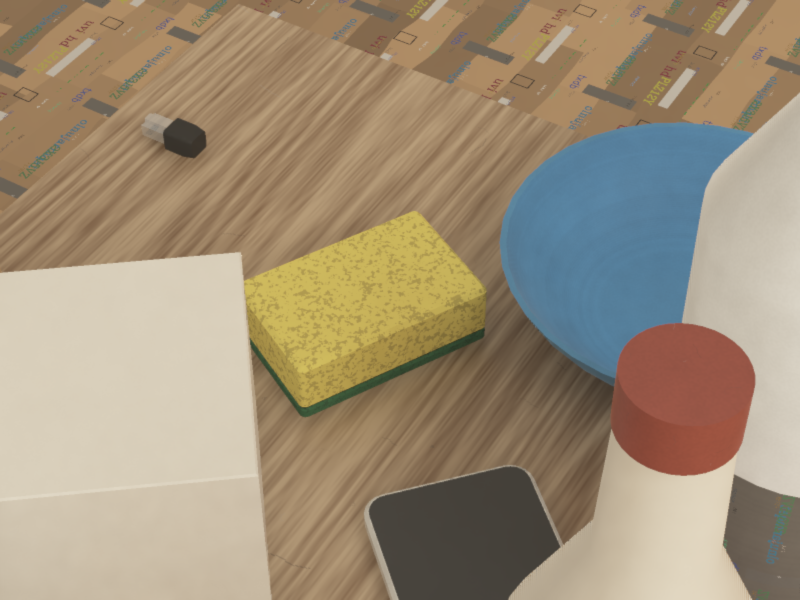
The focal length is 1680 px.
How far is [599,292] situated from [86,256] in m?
0.250

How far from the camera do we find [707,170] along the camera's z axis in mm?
822

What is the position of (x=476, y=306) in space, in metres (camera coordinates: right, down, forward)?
(0.035, 0.003, 0.762)

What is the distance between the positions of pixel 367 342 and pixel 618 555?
13.80 inches

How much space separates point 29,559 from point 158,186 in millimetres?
277

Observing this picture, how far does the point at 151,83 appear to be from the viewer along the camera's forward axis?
914 millimetres

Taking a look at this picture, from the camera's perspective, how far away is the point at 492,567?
26.88 inches

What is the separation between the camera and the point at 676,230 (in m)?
0.822

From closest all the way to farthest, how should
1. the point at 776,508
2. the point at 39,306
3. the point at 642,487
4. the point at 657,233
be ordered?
the point at 642,487, the point at 776,508, the point at 39,306, the point at 657,233

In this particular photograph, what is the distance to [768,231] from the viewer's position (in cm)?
47.3

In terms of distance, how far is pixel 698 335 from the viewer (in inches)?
14.70

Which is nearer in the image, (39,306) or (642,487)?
(642,487)

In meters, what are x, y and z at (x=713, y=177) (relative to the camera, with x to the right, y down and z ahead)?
(0.095, -0.037, 0.509)

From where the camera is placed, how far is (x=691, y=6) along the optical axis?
2.002 m

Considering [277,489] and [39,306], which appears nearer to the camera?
[39,306]

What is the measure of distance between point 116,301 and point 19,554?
0.353ft

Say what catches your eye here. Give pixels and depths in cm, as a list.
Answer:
- plug [175, 135]: 86.3 cm

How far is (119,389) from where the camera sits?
63.5 centimetres
